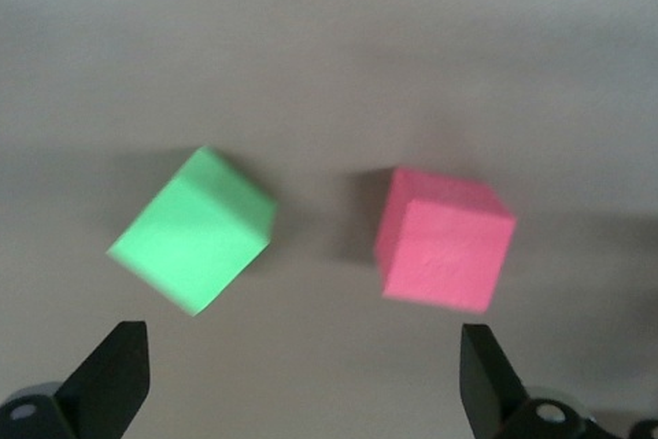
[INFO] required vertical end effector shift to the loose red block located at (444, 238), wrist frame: Up 0.3 centimetres
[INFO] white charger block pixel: No white charger block visible
